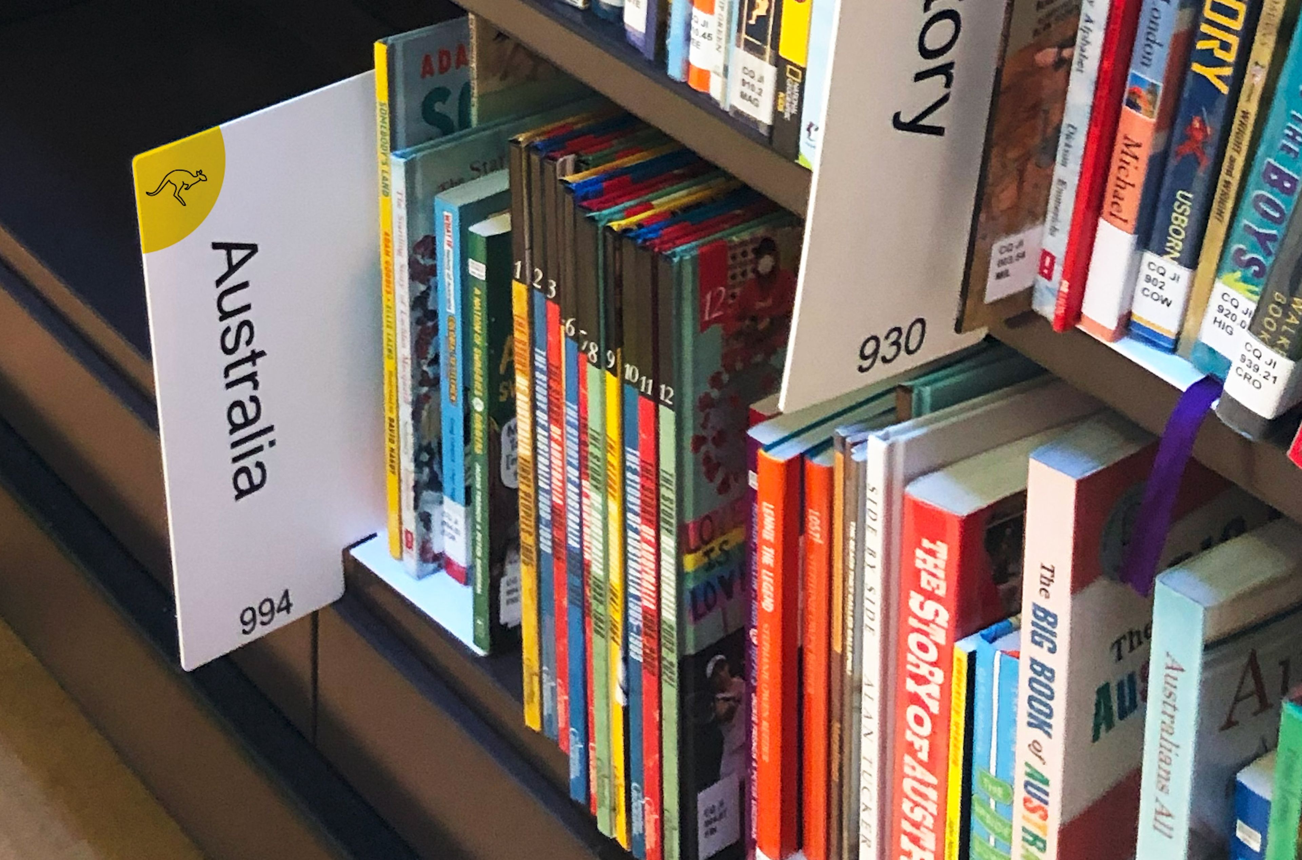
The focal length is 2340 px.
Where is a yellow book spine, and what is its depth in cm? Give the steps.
Location: (387, 295)
Endpoints: (379, 42), (395, 557)
Apparent size = √((395 - 379)² + (557 - 42)²) = 515 px
Real size ≈ 26.6 cm
Distance = focal length · real size / apparent size = 2340 · 26.6 / 515 = 120.9 cm
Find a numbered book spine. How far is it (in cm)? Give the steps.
Location: (617, 532)
Endpoints: (607, 230), (623, 844)
Apparent size = √((623 - 607)² + (844 - 230)²) = 614 px
Real size ≈ 27.7 cm
Distance = focal length · real size / apparent size = 2340 · 27.7 / 614 = 105.6 cm
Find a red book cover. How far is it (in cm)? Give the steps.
Location: (559, 506)
Endpoints: (551, 300), (567, 752)
Apparent size = √((567 - 551)² + (752 - 300)²) = 452 px
Real size ≈ 21.2 cm
Distance = focal length · real size / apparent size = 2340 · 21.2 / 452 = 109.8 cm
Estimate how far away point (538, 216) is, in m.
1.037
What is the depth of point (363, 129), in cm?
116.4
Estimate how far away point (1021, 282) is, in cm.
85.4
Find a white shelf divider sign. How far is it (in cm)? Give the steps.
Location: (268, 359)
Endpoints: (248, 640), (279, 104)
Apparent size = √((279 - 248)² + (640 - 104)²) = 537 px
Real size ≈ 27.3 cm
Distance = focal length · real size / apparent size = 2340 · 27.3 / 537 = 119.0 cm
